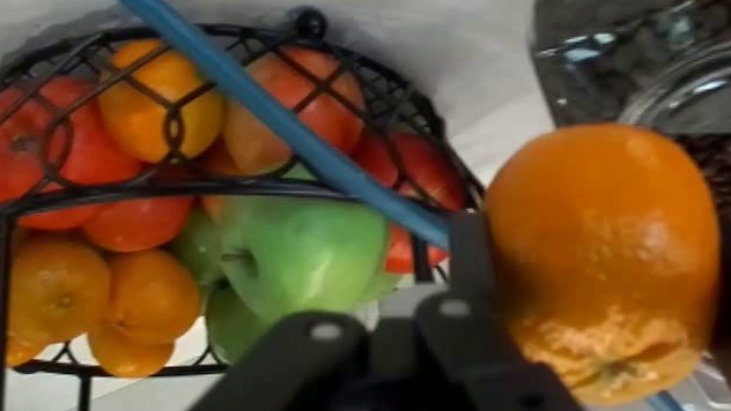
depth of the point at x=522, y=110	0.48 m.
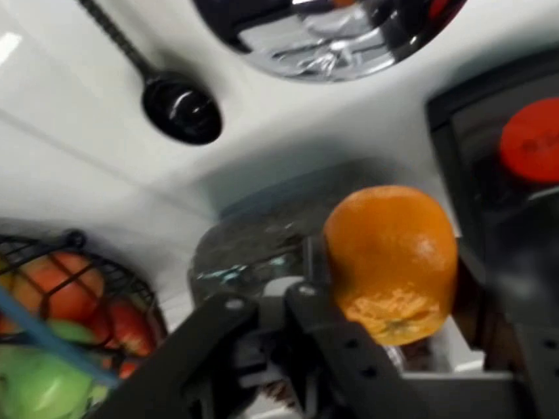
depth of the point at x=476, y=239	0.25 m.
